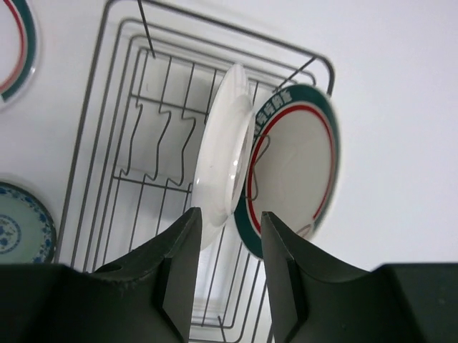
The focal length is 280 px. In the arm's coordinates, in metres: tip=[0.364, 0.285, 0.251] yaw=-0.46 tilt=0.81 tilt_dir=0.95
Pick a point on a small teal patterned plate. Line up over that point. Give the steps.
Small teal patterned plate: pixel (27, 230)
Going straight down, the gripper lands at: (199, 180)
Gap right in the picture ≈ -0.228 m
Gap up in the picture ≈ -0.062 m
Picture right, in the arm's axes = (cos(yaw), sin(yaw)) = (cos(-0.46), sin(-0.46)) = (0.896, -0.444)
Picture up, in the arm's axes = (-sin(yaw), cos(yaw)) = (0.444, 0.896)
Move = gap right × picture right + gap up × picture up = -0.228 × (0.896, -0.444) + (-0.062) × (0.444, 0.896) = (-0.232, 0.046) m
Target = tip + move = (0.364, 0.285) + (-0.232, 0.046) = (0.132, 0.331) m
Distance to move = √((-0.232)² + 0.046²) = 0.237 m
Already lined up (within 0.02 m)? 0.237 ≥ 0.02, so no
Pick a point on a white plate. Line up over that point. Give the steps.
White plate: pixel (223, 157)
Going straight down, the gripper lands at: (199, 180)
Gap right in the picture ≈ 0.010 m
Gap up in the picture ≈ 0.032 m
Picture right, in the arm's axes = (cos(yaw), sin(yaw)) = (cos(-0.46), sin(-0.46)) = (0.896, -0.444)
Picture up, in the arm's axes = (-sin(yaw), cos(yaw)) = (0.444, 0.896)
Move = gap right × picture right + gap up × picture up = 0.010 × (0.896, -0.444) + 0.032 × (0.444, 0.896) = (0.023, 0.024) m
Target = tip + move = (0.364, 0.285) + (0.023, 0.024) = (0.387, 0.309) m
Distance to move = √(0.023² + 0.024²) = 0.033 m
Already lined up (within 0.02 m)? 0.033 ≥ 0.02, so no
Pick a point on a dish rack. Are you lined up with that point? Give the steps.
Dish rack: pixel (162, 57)
Going straight down, the gripper lands at: (199, 180)
Gap right in the picture ≈ -0.049 m
Gap up in the picture ≈ 0.170 m
Picture right, in the arm's axes = (cos(yaw), sin(yaw)) = (cos(-0.46), sin(-0.46)) = (0.896, -0.444)
Picture up, in the arm's axes = (-sin(yaw), cos(yaw)) = (0.444, 0.896)
Move = gap right × picture right + gap up × picture up = -0.049 × (0.896, -0.444) + 0.170 × (0.444, 0.896) = (0.032, 0.174) m
Target = tip + move = (0.364, 0.285) + (0.032, 0.174) = (0.396, 0.459) m
Distance to move = √(0.032² + 0.174²) = 0.177 m
Lined up (within 0.02 m)? 0.177 ≥ 0.02, so no
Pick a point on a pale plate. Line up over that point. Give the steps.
Pale plate: pixel (301, 107)
Going straight down, the gripper lands at: (199, 180)
Gap right in the picture ≈ 0.105 m
Gap up in the picture ≈ 0.086 m
Picture right, in the arm's axes = (cos(yaw), sin(yaw)) = (cos(-0.46), sin(-0.46)) = (0.896, -0.444)
Picture up, in the arm's axes = (-sin(yaw), cos(yaw)) = (0.444, 0.896)
Move = gap right × picture right + gap up × picture up = 0.105 × (0.896, -0.444) + 0.086 × (0.444, 0.896) = (0.132, 0.030) m
Target = tip + move = (0.364, 0.285) + (0.132, 0.030) = (0.496, 0.315) m
Distance to move = √(0.132² + 0.030²) = 0.135 m
Already lined up (within 0.02 m)? 0.135 ≥ 0.02, so no
